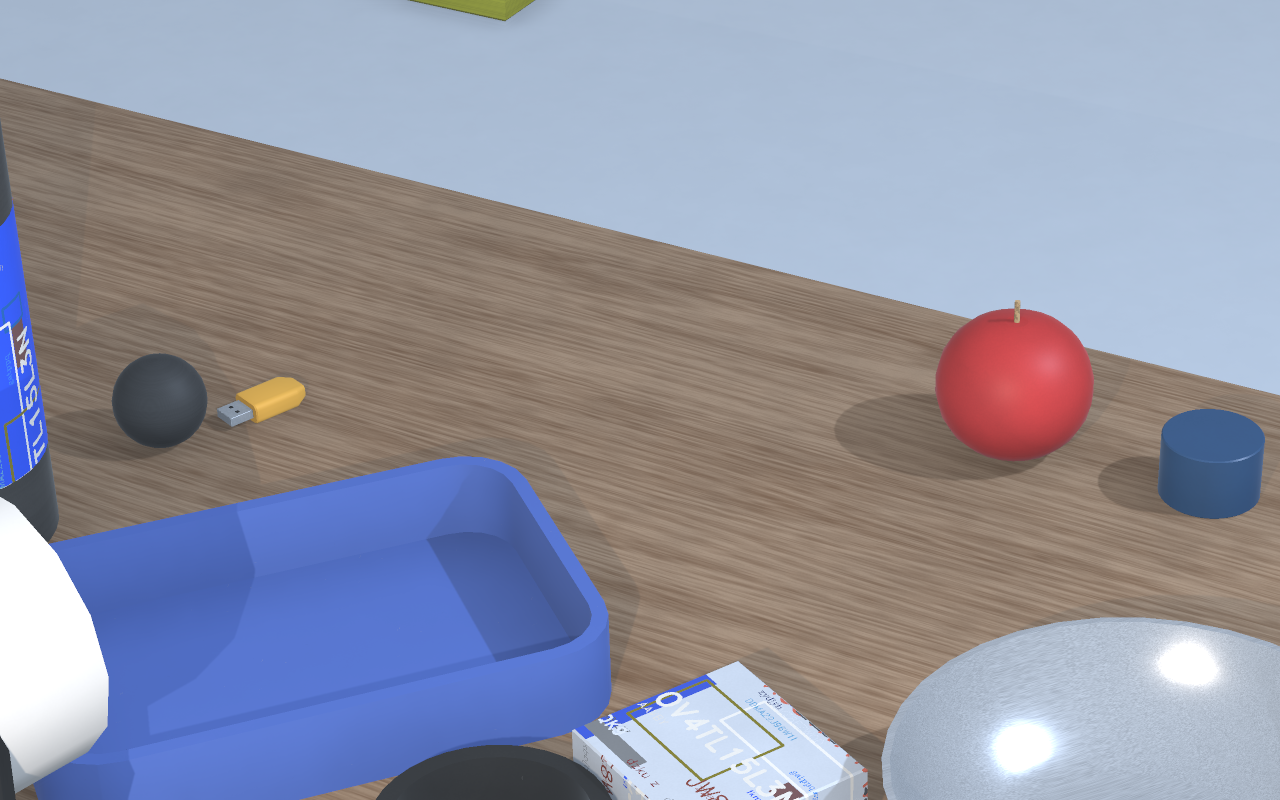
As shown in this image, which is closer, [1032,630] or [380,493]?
[1032,630]

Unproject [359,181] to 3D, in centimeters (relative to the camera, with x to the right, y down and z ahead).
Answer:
(-14.7, -11.5, 163.8)

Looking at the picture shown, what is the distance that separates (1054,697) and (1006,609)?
0.325 feet

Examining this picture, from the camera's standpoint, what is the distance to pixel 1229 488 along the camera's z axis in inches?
52.53

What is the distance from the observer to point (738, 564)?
1323 millimetres

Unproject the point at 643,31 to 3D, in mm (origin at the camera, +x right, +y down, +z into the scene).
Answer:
(4, -446, 3769)

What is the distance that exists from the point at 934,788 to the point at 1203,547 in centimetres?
23.1

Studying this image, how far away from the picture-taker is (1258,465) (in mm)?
1339

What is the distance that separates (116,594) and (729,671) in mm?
271

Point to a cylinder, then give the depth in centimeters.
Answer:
(1211, 463), 132.8 centimeters

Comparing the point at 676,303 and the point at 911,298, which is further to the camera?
the point at 911,298

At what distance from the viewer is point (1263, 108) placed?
354.3cm

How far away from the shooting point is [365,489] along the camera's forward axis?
1317 mm

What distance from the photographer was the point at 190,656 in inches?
50.06

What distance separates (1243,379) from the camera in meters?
3.034

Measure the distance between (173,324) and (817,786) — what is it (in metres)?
0.505

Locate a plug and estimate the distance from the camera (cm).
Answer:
(263, 401), 142.9 cm

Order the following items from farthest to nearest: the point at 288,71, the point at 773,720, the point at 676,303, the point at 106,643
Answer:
the point at 288,71 > the point at 676,303 > the point at 106,643 > the point at 773,720

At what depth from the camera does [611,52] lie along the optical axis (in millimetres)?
3720
